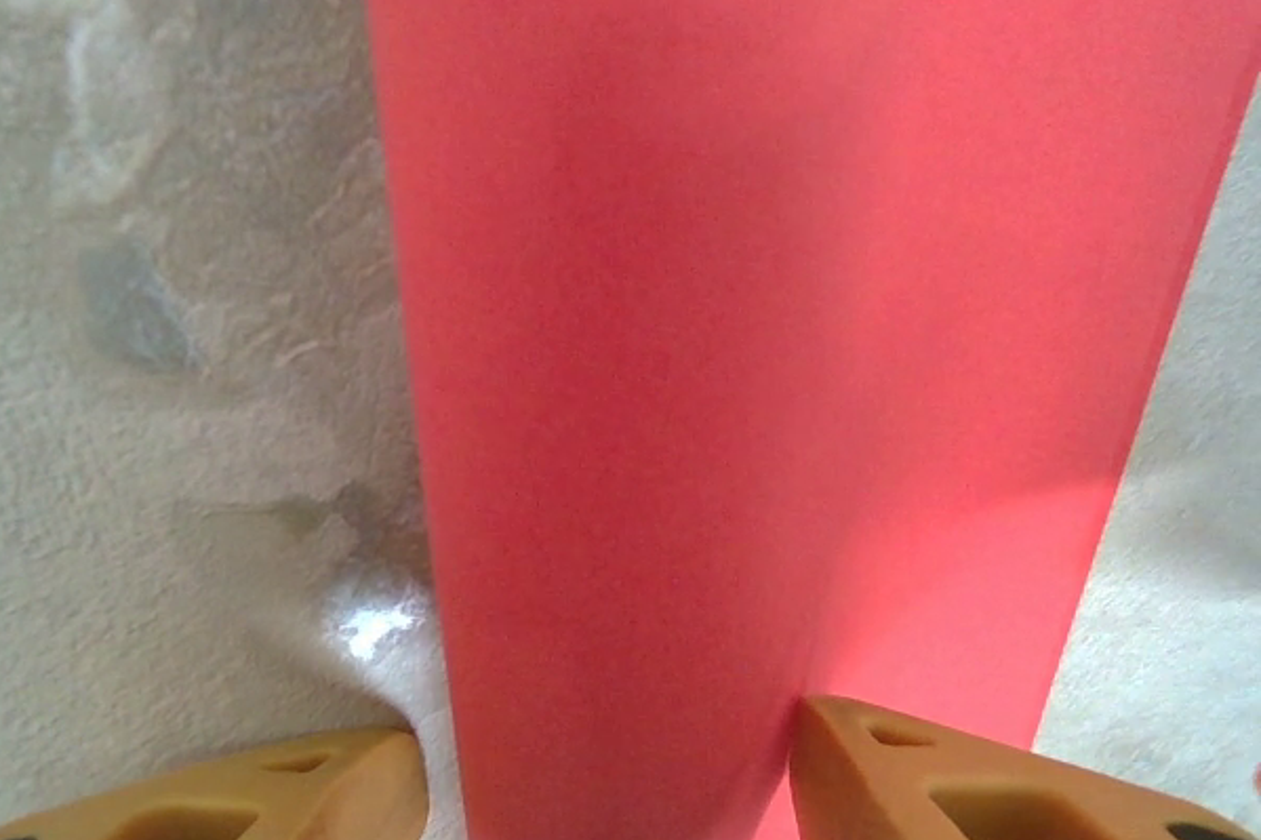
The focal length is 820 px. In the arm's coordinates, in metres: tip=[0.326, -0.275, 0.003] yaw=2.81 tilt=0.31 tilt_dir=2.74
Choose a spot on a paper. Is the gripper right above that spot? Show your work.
Paper: at (756, 358)
Going straight down, the gripper lands at: (585, 736)
Gap right in the picture ≈ 0.016 m
Gap up in the picture ≈ 0.046 m
Picture right, in the arm's axes = (cos(yaw), sin(yaw)) = (cos(2.81), sin(2.81)) = (-0.946, 0.326)
Picture up, in the arm's axes = (-sin(yaw), cos(yaw)) = (-0.326, -0.946)
Move = gap right × picture right + gap up × picture up = 0.016 × (-0.946, 0.326) + 0.046 × (-0.326, -0.946) = (-0.030, -0.038) m
Target = tip + move = (0.326, -0.275) + (-0.030, -0.038) = (0.296, -0.313) m
Length of the move = √((-0.030)² + (-0.038)²) = 0.048 m
Lined up (within 0.02 m)? 0.048 ≥ 0.02, so no
